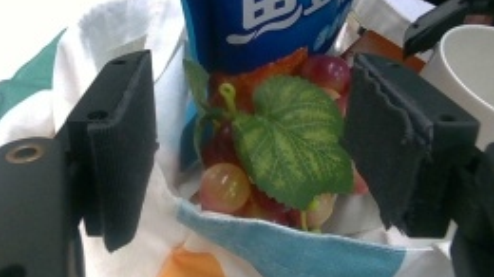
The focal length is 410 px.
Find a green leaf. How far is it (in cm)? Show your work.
Position in the image: (295, 158)
Edge pixels: (270, 80), (312, 198)
Size in the image = sqrt((312 - 270)^2 + (198 - 80)^2) = 125 px
Physical size ≈ 5.1 cm
Distance = focal length * physical size / size in the image = 410 * 5.1 / 125 = 16.7 cm
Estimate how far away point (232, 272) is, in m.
0.208
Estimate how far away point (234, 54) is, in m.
0.201
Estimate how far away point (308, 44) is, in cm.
23.6
